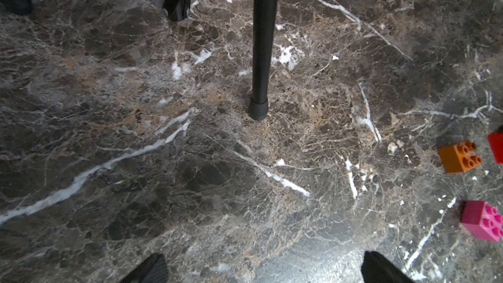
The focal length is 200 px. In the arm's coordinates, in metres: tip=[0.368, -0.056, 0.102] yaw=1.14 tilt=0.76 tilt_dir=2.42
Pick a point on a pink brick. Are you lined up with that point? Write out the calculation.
Pink brick: pixel (482, 221)
Spot straight below the gripper: (235, 234)
Offset right in the picture ≈ 0.284 m
Offset up in the picture ≈ 0.004 m
Picture right, in the arm's axes = (cos(yaw), sin(yaw)) = (cos(1.14), sin(1.14)) = (0.418, 0.909)
Picture up, in the arm's axes = (-sin(yaw), cos(yaw)) = (-0.909, 0.418)
Move = offset right · picture right + offset up · picture up = 0.284 · (0.418, 0.909) + 0.004 · (-0.909, 0.418) = (0.115, 0.260) m
New position = tip + move = (0.368, -0.056) + (0.115, 0.260) = (0.483, 0.204) m
Length of the move = √(0.115² + 0.260²) = 0.284 m
Lined up (within 0.02 m)? 0.284 ≥ 0.02, so no
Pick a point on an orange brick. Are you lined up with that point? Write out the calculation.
Orange brick: pixel (458, 156)
Spot straight below the gripper: (235, 234)
Offset right in the picture ≈ 0.266 m
Offset up in the picture ≈ 0.074 m
Picture right, in the arm's axes = (cos(yaw), sin(yaw)) = (cos(1.14), sin(1.14)) = (0.418, 0.909)
Picture up, in the arm's axes = (-sin(yaw), cos(yaw)) = (-0.909, 0.418)
Move = offset right · picture right + offset up · picture up = 0.266 · (0.418, 0.909) + 0.074 · (-0.909, 0.418) = (0.044, 0.273) m
New position = tip + move = (0.368, -0.056) + (0.044, 0.273) = (0.412, 0.217) m
Length of the move = √(0.044² + 0.273²) = 0.277 m
Lined up (within 0.02 m)? 0.277 ≥ 0.02, so no
